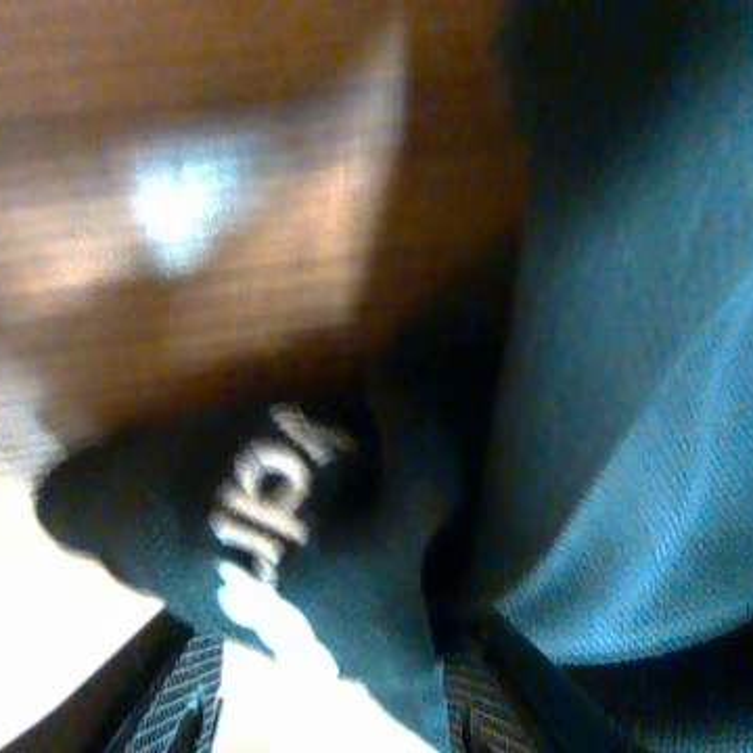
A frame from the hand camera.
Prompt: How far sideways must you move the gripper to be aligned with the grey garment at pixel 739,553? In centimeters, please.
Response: 5.4 centimeters right, roughly.

